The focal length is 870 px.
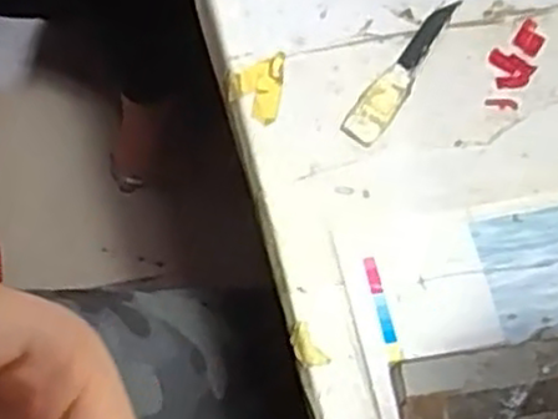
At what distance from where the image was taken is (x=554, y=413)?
308 mm

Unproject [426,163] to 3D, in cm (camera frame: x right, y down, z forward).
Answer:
(5.9, -1.7, 35.7)

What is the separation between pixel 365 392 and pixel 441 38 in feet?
0.509

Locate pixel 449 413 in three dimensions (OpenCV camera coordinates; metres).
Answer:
(0.059, 0.072, 0.303)

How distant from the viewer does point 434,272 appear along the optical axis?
1.102 ft

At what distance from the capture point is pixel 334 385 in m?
0.315

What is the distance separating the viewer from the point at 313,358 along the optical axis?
319 mm

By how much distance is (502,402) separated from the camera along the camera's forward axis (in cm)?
30.7

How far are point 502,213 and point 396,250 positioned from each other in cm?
4.6

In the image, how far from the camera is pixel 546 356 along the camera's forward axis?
0.316 meters

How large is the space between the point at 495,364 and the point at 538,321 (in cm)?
3.0

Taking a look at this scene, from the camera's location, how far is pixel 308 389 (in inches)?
12.50

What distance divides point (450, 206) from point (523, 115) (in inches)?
2.10

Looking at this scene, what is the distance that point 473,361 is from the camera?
31.4 centimetres

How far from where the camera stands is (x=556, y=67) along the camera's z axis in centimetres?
38.1

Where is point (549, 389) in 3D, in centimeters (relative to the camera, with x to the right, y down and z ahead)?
(9.6, 6.5, 31.1)
